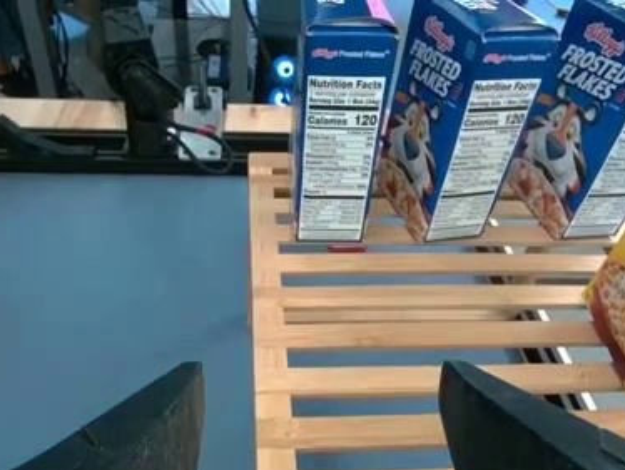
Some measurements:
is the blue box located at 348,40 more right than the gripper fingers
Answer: Yes.
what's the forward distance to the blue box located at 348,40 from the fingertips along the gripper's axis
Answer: 16.7 centimetres.
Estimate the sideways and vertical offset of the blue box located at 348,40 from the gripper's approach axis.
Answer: Right by 1.9 centimetres, up by 7.9 centimetres.
